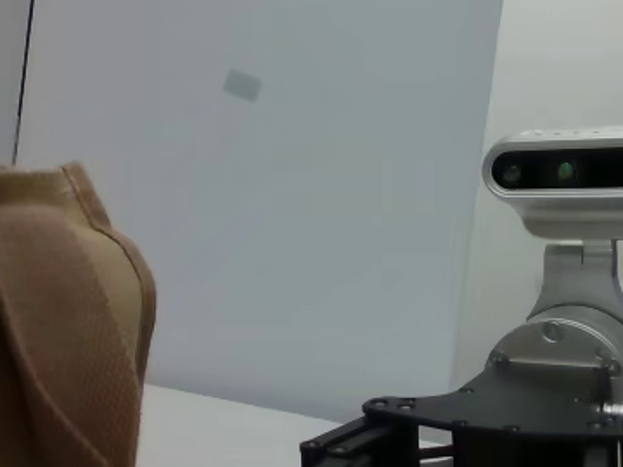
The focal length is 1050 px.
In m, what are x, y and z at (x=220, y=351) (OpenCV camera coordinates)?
(-0.079, 0.104, 0.923)

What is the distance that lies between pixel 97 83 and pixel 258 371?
11.34 inches

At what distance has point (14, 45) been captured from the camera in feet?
2.925

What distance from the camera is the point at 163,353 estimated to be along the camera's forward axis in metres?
0.929

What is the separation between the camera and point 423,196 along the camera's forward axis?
2.907ft

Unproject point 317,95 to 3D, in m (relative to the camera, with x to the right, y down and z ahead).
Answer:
(0.005, -0.117, 0.888)

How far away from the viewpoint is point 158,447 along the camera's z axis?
76.6 cm

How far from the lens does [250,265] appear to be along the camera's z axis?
35.92 inches

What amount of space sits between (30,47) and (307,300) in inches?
12.97

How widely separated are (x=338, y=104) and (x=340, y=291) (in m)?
0.159

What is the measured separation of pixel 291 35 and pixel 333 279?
8.30 inches

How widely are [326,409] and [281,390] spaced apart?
0.042m

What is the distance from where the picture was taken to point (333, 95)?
886mm

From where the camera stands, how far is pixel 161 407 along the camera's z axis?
0.867 meters

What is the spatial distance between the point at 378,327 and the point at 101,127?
29.7cm

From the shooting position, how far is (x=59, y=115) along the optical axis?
918 mm

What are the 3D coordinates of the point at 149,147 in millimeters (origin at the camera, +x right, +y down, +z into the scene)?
(-141, -75, 913)

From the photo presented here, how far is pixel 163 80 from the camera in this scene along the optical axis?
2.966 feet
